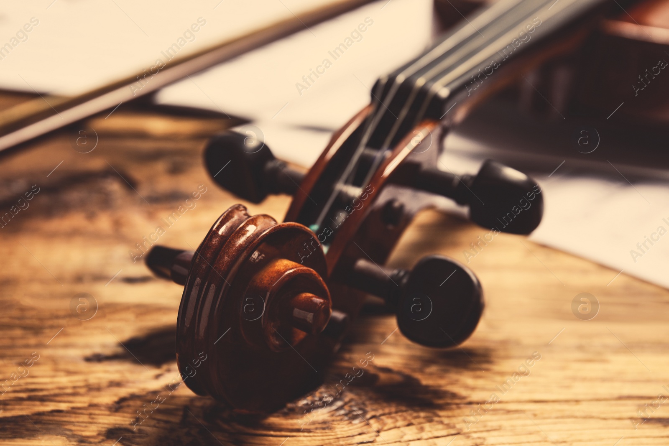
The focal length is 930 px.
Q: What is the distance between the camera and the black tuning peg near 425,298?
A: The camera is 8.6 inches from the black tuning peg near 425,298.
Q: Estimate, in the real 3D scene, the distance from the spot at pixel 105,360 to the black tuning peg near 425,298.
A: Just about 3.3 inches.
Q: Calculate the distance from the spot at pixel 328,217 to the spot at pixel 48,378.
A: That's roughly 3.2 inches.
